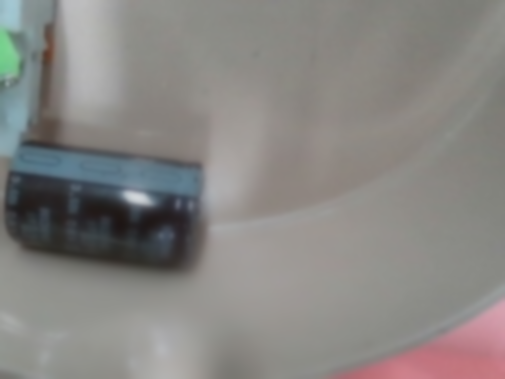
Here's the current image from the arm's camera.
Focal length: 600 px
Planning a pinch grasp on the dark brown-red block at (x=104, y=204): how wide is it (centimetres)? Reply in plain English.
Measured across, the dark brown-red block at (x=104, y=204) comes to 3 cm.

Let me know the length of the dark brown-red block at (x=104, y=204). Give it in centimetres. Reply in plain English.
End to end, the dark brown-red block at (x=104, y=204) spans about 6 cm.

